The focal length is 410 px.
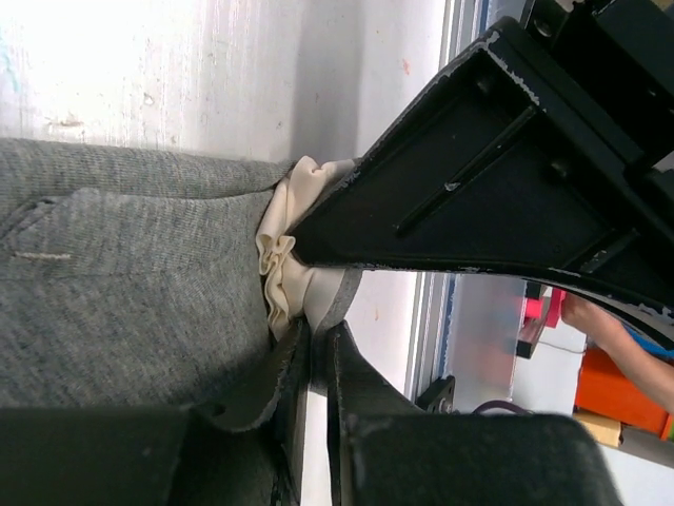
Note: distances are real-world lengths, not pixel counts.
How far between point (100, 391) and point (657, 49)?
144 millimetres

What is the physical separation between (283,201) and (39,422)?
0.341 feet

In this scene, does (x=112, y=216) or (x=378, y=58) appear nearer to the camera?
(x=112, y=216)

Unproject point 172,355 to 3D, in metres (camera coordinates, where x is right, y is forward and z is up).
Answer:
(-0.044, 0.105, -0.025)

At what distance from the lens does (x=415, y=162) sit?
11.9cm

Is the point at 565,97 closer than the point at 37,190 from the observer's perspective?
No

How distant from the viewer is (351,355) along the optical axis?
10.5cm

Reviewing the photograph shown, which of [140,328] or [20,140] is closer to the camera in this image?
[20,140]

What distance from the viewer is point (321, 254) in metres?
0.128

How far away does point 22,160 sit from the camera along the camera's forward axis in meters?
0.072

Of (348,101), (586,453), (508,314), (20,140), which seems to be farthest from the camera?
(508,314)

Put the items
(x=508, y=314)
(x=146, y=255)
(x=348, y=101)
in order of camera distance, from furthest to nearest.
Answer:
(x=508, y=314) > (x=348, y=101) > (x=146, y=255)

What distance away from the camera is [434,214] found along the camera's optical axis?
118 millimetres

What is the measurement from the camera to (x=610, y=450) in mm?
32

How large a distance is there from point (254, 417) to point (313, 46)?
0.413 ft

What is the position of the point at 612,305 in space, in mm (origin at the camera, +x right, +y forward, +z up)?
(80, 120, -14)

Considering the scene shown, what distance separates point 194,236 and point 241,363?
4.5 cm

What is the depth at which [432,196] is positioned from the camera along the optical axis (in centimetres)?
11.6

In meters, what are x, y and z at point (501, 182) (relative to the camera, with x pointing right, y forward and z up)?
(0.044, 0.113, 0.020)

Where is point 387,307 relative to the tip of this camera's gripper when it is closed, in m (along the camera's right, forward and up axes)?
(0.033, 0.089, -0.005)

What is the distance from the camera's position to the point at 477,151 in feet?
0.375

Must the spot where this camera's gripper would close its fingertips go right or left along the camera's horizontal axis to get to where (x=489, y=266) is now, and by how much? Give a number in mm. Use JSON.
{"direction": "right", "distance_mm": 48}

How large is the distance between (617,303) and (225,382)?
0.364 ft

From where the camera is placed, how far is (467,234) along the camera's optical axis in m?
0.116

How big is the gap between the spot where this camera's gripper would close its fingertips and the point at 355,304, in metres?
0.056

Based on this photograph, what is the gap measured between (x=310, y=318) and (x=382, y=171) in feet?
0.172

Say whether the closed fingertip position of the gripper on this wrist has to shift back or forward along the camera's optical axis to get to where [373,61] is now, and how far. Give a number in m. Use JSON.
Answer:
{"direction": "forward", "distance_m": 0.031}
